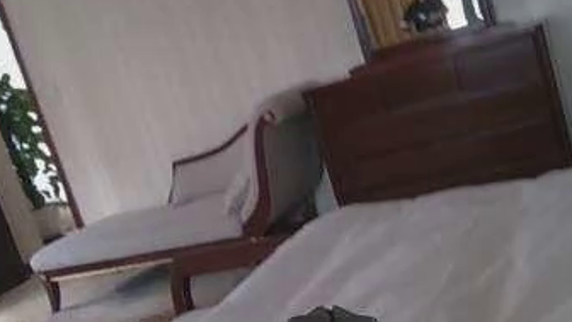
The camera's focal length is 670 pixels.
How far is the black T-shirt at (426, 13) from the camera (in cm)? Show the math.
Actual span ≈ 21.9 cm
Edges: (404, 18), (447, 9)
Span in the image = √((447 - 404)² + (18 - 9)²) = 44 px
Distance from the camera = focal length · actual span / span in the image = 670 · 21.9 / 44 = 333.5 cm
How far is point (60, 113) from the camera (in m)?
4.400
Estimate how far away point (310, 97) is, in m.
3.264
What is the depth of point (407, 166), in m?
3.168
